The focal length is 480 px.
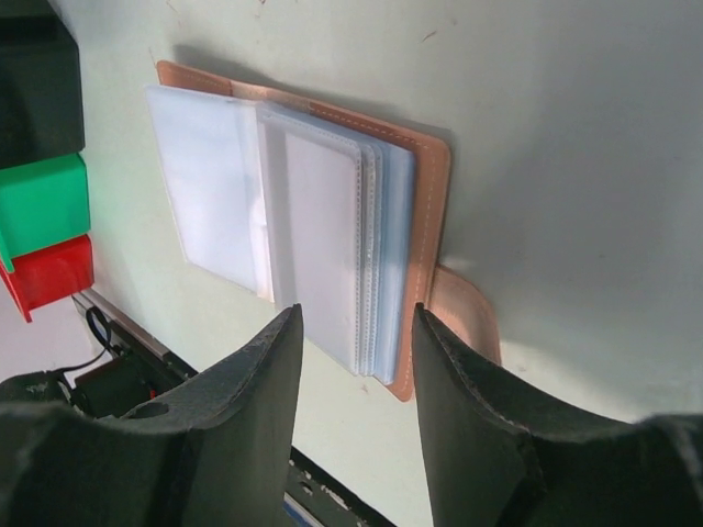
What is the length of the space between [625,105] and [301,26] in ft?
0.34

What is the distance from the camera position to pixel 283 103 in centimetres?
17.4

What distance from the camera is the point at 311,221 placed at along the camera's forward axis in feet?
0.57

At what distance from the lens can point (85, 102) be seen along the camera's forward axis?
0.34 meters

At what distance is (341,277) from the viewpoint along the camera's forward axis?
171 mm

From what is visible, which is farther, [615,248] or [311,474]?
[311,474]

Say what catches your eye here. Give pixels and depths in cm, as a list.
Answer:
- holder [419,198]: 14.1 cm
- black bin [1,66]: 28.7 cm

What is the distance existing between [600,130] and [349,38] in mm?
79

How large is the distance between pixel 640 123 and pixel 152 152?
0.27 metres

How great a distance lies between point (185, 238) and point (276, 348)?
166mm

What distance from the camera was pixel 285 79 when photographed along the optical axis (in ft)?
0.56

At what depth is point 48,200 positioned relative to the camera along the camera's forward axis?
0.41m

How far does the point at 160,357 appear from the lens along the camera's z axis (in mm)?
459

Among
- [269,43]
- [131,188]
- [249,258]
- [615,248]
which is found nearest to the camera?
[615,248]

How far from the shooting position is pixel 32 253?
461mm

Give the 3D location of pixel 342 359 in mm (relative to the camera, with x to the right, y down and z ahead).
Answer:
(-4, 39, 193)

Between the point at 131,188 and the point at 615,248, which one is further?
the point at 131,188

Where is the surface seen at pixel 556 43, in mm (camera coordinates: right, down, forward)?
(45, -48, 101)
